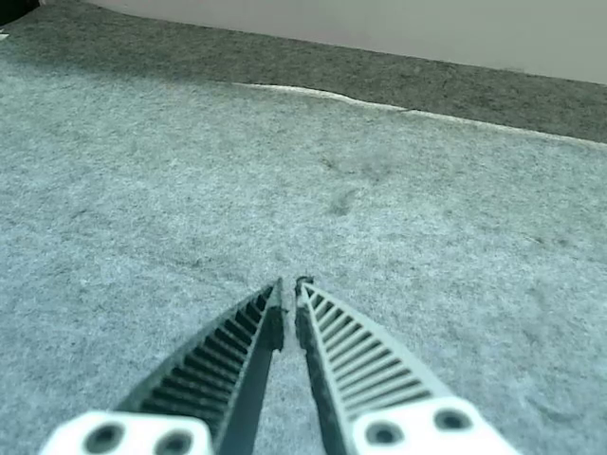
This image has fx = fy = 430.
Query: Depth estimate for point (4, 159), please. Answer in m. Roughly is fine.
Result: about 0.30 meters
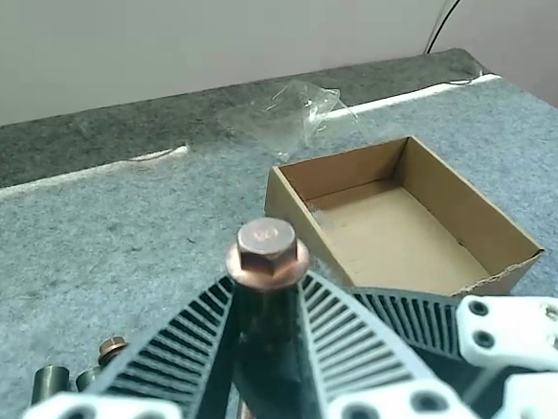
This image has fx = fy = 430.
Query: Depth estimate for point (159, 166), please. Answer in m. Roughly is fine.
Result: about 0.41 meters
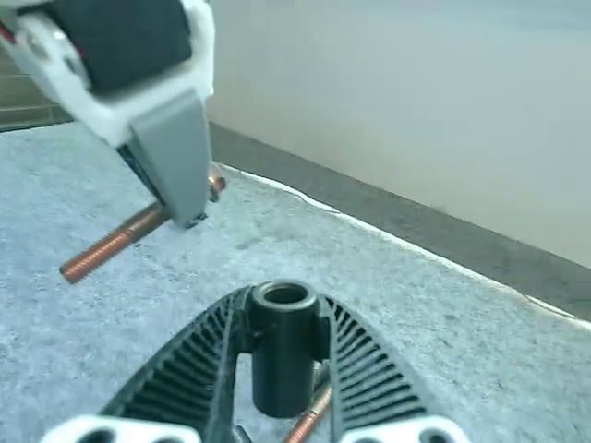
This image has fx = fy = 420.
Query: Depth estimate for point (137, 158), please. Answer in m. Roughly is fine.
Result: about 0.13 meters
